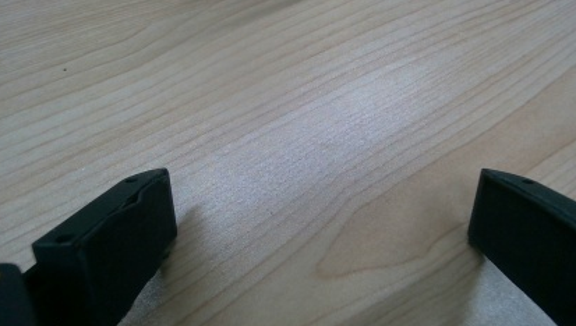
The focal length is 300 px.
A straight line from the table at (x=310, y=134) to pixel (x=558, y=36) would be 5 inches long.
The depth of the table at (x=310, y=134) is 4 inches.
In the comparison between pixel (x=110, y=181) and pixel (x=265, y=9), the closer to the camera is pixel (x=110, y=181).
The range from the camera to pixel (x=163, y=130) is 5 inches.
